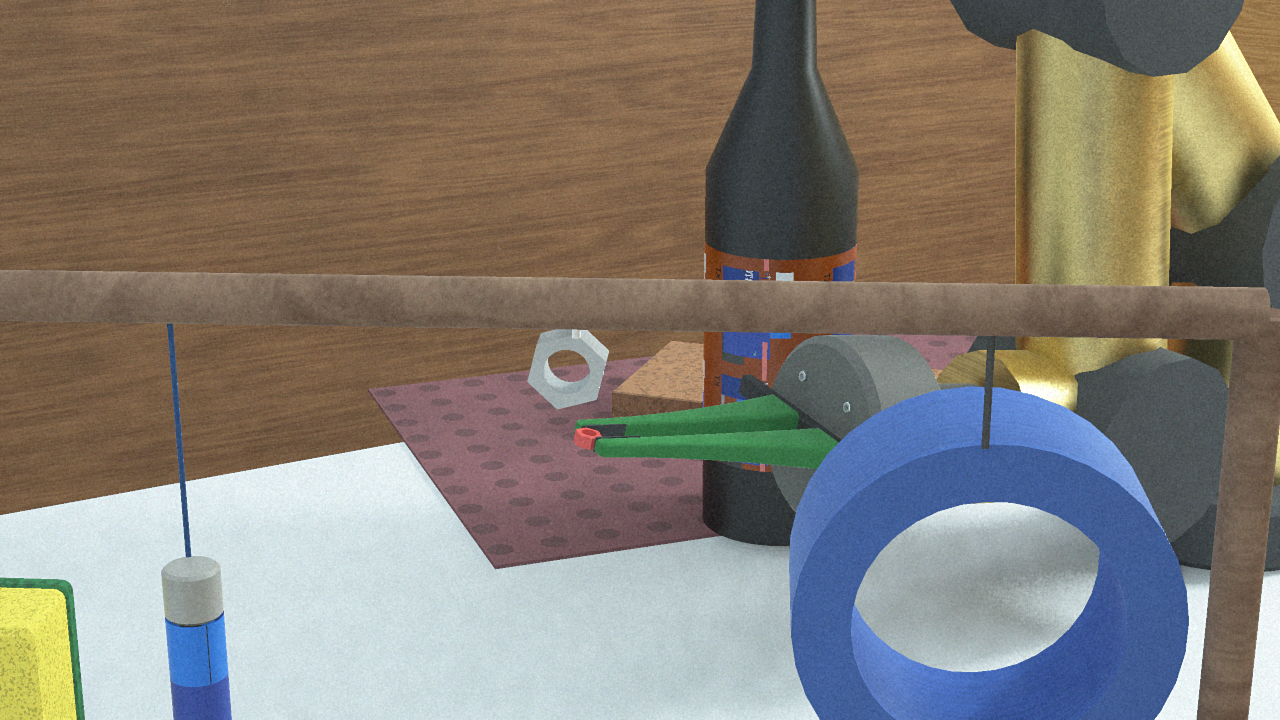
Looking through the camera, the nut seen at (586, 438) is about 78 cm away.
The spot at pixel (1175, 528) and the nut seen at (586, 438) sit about 30 cm from each other.
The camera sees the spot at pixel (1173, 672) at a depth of 54 cm.
